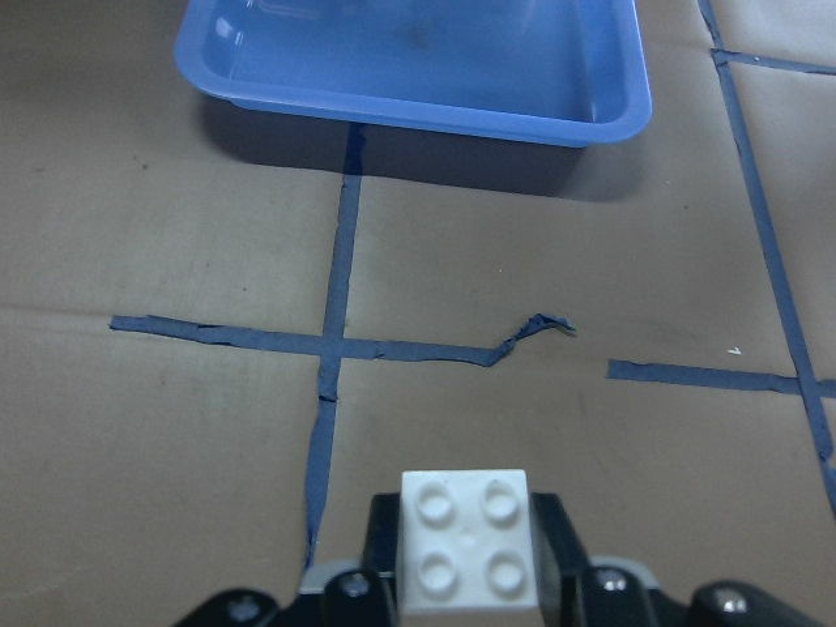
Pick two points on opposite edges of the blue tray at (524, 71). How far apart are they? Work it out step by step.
True span: about 25.6 cm
Opposite edges: (183, 73), (645, 73)
Span in the image = 645 - 183 = 462 px
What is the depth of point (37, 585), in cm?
22.9
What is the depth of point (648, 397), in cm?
29.3
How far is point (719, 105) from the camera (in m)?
0.397
